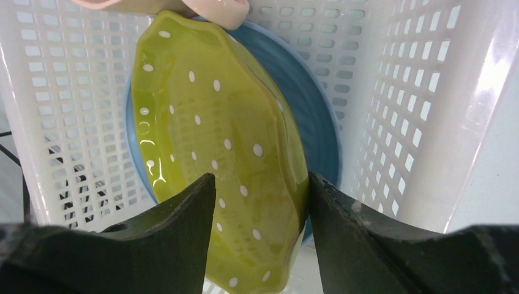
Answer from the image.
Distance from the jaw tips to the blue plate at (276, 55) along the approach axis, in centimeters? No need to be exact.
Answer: about 7 cm
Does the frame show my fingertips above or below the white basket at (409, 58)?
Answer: below
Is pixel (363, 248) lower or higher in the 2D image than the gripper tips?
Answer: lower
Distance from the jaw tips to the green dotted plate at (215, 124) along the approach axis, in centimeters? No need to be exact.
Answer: about 3 cm
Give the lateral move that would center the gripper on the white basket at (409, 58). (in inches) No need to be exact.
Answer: right: 3 in
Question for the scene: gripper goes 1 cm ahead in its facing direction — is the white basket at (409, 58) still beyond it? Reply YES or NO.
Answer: YES
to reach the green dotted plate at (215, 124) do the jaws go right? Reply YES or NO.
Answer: NO
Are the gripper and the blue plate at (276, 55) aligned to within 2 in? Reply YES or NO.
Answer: YES
